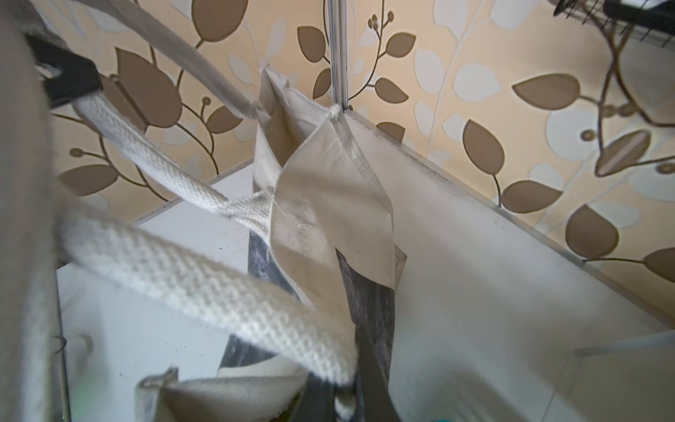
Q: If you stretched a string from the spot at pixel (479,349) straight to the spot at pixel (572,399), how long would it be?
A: About 11.5 centimeters.
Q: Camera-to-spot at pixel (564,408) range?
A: It's roughly 30.4 centimeters from the lens.
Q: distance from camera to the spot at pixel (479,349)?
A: That's 34.4 centimeters.
